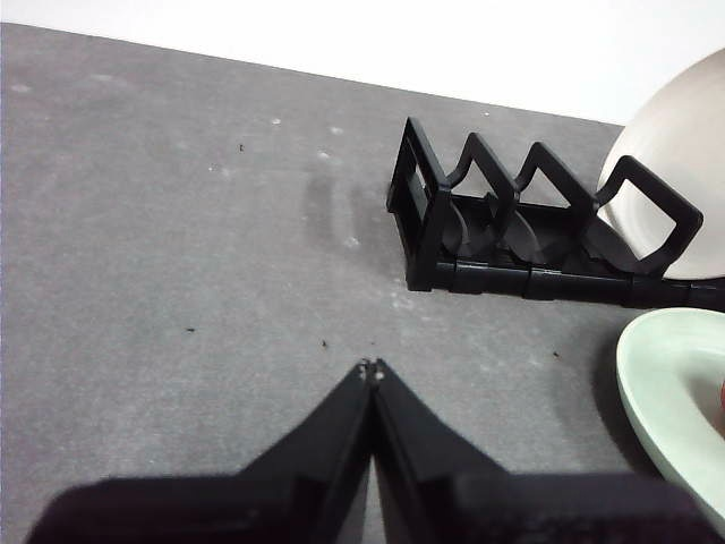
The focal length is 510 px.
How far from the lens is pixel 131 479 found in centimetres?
5.7

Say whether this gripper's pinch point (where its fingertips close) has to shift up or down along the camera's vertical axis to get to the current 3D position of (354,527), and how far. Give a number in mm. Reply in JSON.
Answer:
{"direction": "down", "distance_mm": 23}

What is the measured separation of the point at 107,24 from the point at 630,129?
0.64 meters

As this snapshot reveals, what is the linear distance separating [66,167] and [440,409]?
0.33m

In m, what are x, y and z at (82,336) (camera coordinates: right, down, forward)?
(-0.149, 0.033, 0.266)

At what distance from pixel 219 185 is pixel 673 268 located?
0.35 meters

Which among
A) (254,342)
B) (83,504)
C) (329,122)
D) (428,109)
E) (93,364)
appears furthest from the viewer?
(428,109)

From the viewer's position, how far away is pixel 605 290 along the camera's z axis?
1.233 feet

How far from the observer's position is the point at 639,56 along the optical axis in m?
0.73

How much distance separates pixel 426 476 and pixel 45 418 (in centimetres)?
21.5

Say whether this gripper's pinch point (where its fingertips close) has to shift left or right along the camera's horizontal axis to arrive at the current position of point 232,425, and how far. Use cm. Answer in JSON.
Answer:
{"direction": "left", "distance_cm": 6.4}

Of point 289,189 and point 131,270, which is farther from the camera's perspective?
point 289,189

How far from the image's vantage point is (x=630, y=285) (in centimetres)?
37.5

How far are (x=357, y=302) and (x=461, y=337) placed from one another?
2.73 inches

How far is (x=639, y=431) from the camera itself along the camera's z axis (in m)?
0.26

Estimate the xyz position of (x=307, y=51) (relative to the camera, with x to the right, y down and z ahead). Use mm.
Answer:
(-86, -301, 702)

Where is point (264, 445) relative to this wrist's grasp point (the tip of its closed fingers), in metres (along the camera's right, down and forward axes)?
(-0.048, 0.052, 0.102)

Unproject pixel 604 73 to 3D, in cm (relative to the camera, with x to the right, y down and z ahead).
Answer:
(33.5, -28.7, 74.4)

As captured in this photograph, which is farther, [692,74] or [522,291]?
[692,74]

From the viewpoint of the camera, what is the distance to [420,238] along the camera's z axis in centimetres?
33.7

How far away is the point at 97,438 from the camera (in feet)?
0.73

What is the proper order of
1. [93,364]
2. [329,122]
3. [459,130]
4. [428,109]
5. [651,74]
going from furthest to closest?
[651,74]
[428,109]
[459,130]
[329,122]
[93,364]

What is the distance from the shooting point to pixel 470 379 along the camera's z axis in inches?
11.58

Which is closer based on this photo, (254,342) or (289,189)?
(254,342)

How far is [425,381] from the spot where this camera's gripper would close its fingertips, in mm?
160

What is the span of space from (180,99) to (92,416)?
1.341 feet

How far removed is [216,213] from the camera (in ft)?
1.25
